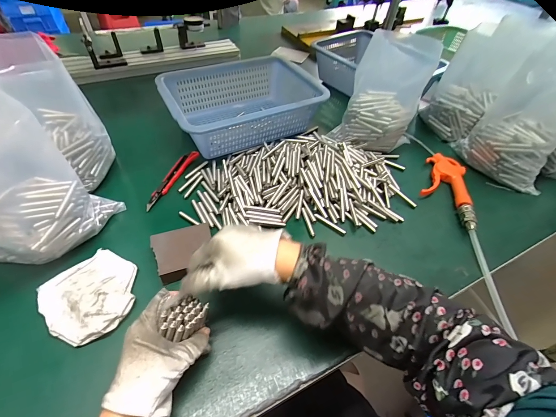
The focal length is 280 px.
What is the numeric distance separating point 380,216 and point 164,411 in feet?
1.292

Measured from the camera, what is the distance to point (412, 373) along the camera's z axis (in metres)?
0.261

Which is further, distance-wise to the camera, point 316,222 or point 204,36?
point 204,36

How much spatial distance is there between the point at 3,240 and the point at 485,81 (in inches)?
33.87

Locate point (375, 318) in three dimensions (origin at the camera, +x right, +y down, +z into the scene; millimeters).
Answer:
(92, 103, 264)

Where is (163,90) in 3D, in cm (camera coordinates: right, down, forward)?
(-22.4, -23.1, 55.0)

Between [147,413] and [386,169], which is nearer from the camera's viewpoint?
[147,413]

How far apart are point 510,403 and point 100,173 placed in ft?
1.917

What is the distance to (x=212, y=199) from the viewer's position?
19.01 inches

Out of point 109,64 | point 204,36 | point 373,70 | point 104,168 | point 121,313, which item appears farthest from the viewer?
point 204,36

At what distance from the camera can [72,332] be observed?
1.060 ft

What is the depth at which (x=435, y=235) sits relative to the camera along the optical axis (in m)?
0.463

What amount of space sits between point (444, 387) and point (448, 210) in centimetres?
36.1

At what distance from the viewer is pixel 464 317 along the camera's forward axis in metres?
0.255

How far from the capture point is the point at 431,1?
132.6cm

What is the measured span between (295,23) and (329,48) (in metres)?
0.662

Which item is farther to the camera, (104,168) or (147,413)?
(104,168)

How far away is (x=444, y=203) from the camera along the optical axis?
1.727ft

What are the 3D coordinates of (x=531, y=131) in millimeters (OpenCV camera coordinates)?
(484, -147, 537)

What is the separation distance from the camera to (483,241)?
72.0 centimetres

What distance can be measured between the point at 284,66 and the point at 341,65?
17.7 centimetres

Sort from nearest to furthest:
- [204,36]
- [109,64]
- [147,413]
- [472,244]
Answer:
[147,413]
[472,244]
[109,64]
[204,36]

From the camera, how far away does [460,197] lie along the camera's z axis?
50.6 cm
